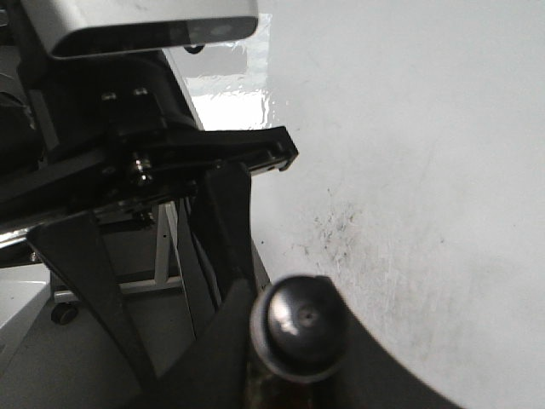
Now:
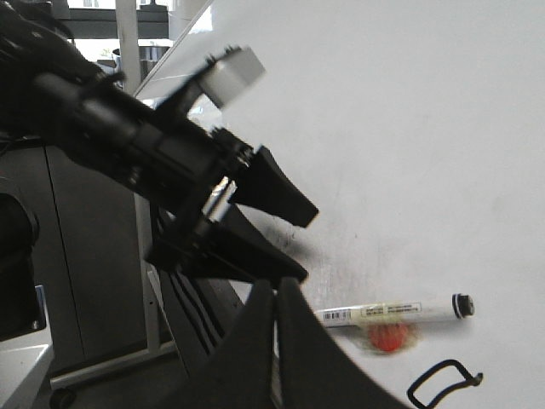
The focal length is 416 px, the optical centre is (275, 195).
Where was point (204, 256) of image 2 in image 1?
moved
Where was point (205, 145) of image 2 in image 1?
moved
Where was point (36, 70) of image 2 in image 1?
moved
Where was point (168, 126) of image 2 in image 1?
moved
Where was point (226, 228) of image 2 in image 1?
moved
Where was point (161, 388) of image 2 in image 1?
[162, 321]
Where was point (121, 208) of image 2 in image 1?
hidden
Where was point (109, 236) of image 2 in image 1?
hidden
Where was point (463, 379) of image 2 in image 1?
out of view
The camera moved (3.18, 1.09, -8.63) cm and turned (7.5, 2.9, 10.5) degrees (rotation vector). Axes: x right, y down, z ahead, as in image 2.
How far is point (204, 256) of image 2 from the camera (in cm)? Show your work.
Same point in image 1: it moved, so can't triangulate
Estimated depth ~ 24.9 cm
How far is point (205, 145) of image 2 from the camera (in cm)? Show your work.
Same point in image 1: it moved, so can't triangulate
Estimated depth ~ 26.9 cm
